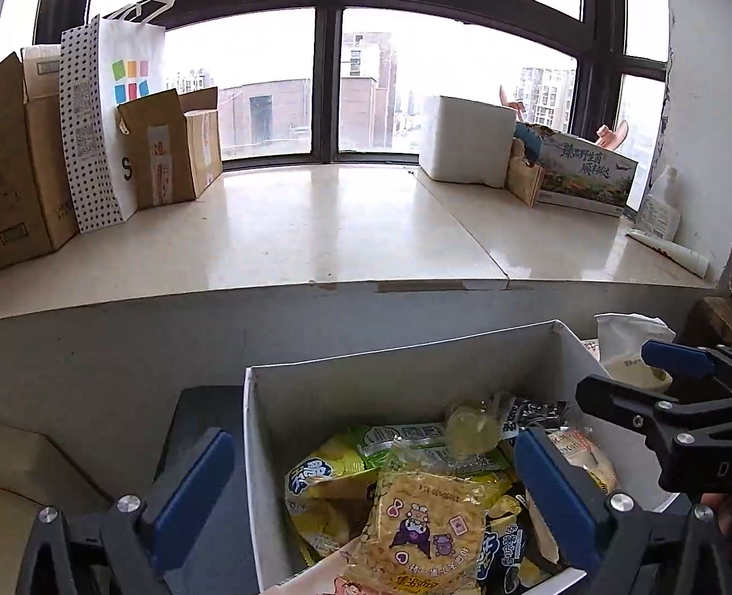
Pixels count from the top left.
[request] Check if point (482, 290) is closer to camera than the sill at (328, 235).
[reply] Yes
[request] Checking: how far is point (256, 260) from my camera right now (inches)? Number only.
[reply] 13.8
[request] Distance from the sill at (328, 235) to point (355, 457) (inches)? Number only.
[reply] 10.4
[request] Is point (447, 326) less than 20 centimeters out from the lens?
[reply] No
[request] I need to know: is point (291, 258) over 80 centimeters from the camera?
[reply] No
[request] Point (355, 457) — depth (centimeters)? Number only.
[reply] 23.2
